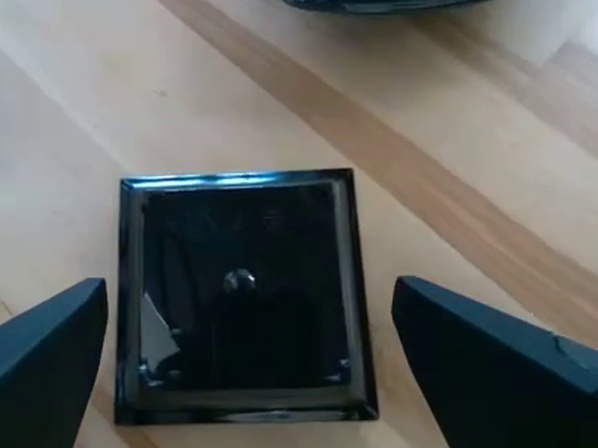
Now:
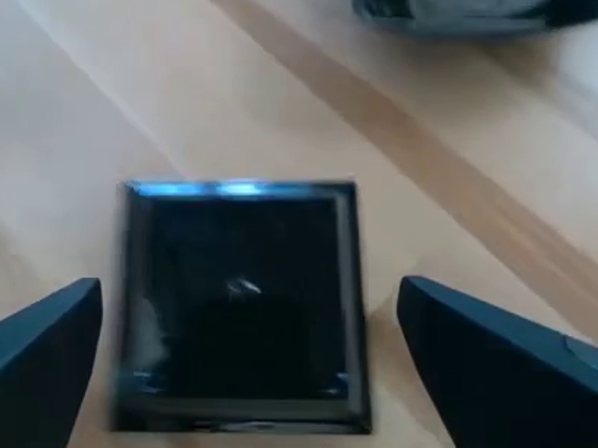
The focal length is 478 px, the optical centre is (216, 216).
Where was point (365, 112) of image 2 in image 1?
[309, 99]
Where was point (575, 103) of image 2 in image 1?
[512, 76]
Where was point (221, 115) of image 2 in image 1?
[168, 112]
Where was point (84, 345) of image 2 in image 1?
on the gripper
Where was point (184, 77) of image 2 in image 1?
[130, 77]
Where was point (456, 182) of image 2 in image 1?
[400, 163]
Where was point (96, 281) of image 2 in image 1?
on the gripper
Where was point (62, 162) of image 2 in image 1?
[16, 170]
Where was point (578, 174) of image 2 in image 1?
[517, 145]
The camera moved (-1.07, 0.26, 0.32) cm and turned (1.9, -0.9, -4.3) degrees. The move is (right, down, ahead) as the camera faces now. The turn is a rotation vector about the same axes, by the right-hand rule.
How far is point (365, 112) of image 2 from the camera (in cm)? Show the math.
Same point in image 1: (309, 99)
Lens distortion: small
With the camera's turn undone = (309, 99) rotated by (-1.9, 0.9, 4.3) degrees = (324, 123)
Disparity in x = 324 - 365 = -41 px
Pixels from centre = 324 - 216 = 108 px
Depth = (focal length × move right - pixels from centre × move ahead) / disparity = (478 × (-1.07) - 108 × 0.32) / (-41) = (-511.46 - 34.56) / (-41) = -546.02 / (-41) = 13.3 cm
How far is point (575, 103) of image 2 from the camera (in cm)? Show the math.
Same point in image 1: (512, 76)
Lens distortion: small
With the camera's turn undone = (512, 76) rotated by (-1.9, 0.9, 4.3) degrees = (529, 115)
Disparity in x = 529 - 575 = -46 px
Pixels from centre = 529 - 216 = 313 px
Depth = (focal length × move right - pixels from centre × move ahead) / disparity = (478 × (-1.07) - 313 × 0.32) / (-46) = (-511.46 - 100.16) / (-46) = -611.62 / (-46) = 13.3 cm
